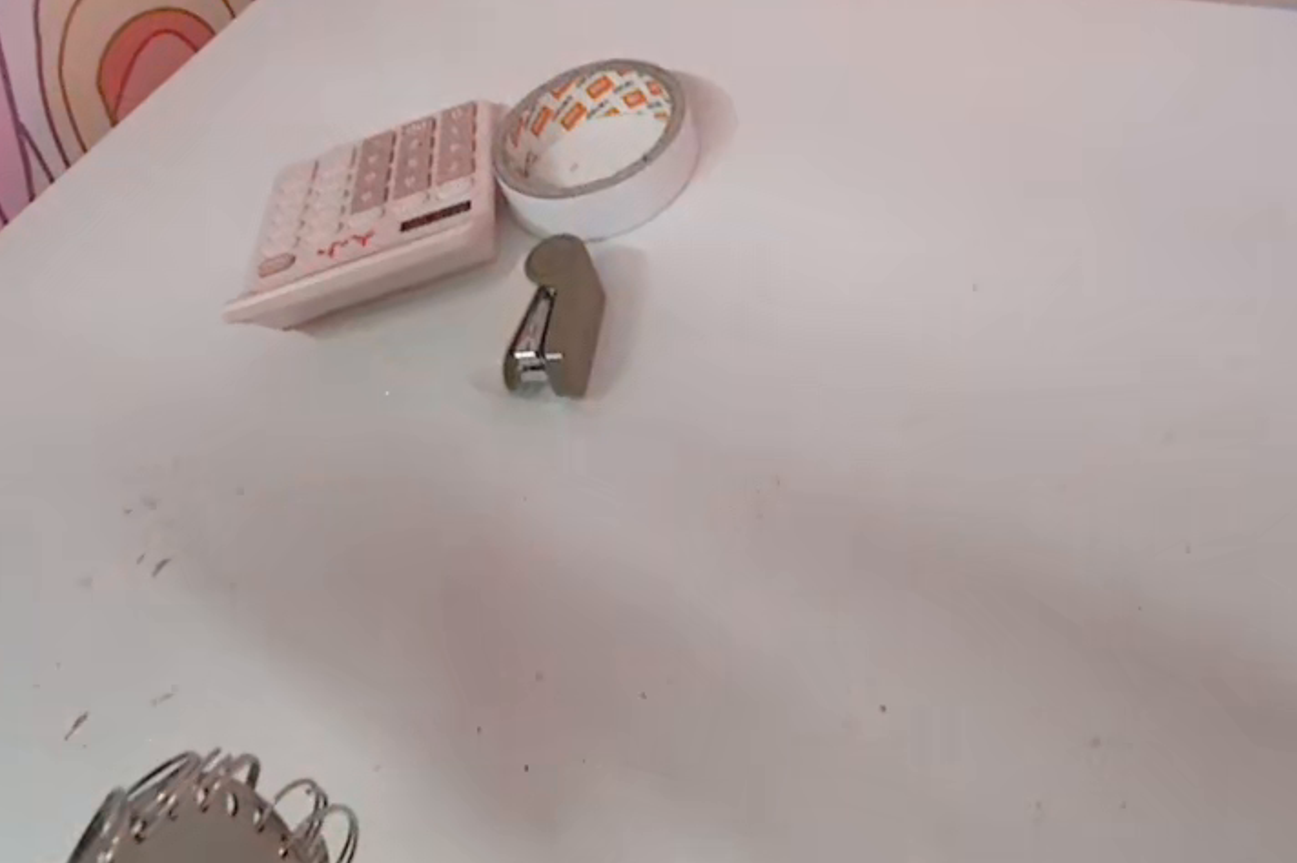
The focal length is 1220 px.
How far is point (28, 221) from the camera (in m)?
0.720
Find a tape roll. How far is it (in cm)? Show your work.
Location: (600, 142)
Edge pixels: (500, 187), (692, 115)
Span in the image = sqrt((692 - 500)^2 + (187 - 115)^2) = 205 px
Physical span ≈ 8.9 cm
Depth = focal length * physical span / span in the image = 1220 * 8.9 / 205 = 53.0 cm
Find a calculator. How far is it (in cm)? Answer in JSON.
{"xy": [381, 212], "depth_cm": 55.4}
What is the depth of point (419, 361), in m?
0.518
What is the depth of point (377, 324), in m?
0.543
